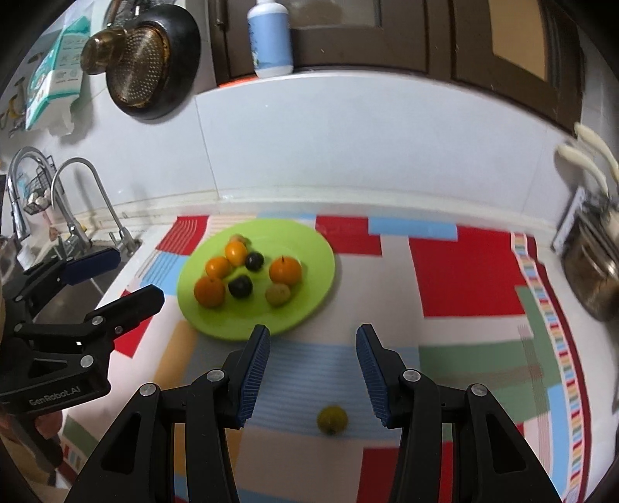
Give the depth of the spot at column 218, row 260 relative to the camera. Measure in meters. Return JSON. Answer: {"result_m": 0.302}
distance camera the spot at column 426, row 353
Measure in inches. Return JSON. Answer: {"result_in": 8.8}
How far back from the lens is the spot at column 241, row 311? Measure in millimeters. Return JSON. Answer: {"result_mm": 273}
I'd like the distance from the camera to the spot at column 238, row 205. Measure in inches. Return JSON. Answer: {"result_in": 15.7}
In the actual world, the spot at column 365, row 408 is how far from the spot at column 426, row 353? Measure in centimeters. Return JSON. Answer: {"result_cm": 9.0}
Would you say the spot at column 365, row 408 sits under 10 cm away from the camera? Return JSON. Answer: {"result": false}
